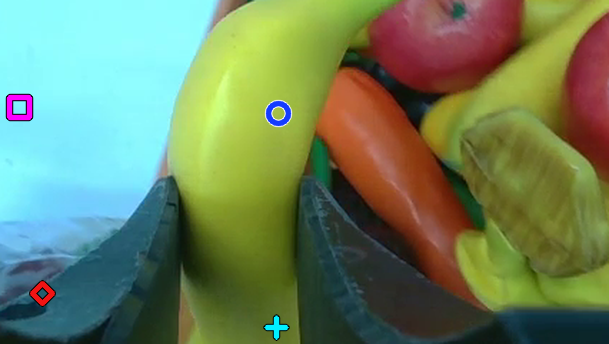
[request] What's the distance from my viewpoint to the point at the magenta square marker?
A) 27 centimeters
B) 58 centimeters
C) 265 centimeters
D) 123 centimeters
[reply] B
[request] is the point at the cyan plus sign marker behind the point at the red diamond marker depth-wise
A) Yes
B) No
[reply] A
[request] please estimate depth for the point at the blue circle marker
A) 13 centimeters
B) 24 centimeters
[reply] A
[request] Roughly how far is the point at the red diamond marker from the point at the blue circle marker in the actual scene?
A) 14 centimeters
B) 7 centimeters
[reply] B
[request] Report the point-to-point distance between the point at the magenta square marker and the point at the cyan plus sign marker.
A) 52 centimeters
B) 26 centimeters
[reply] A
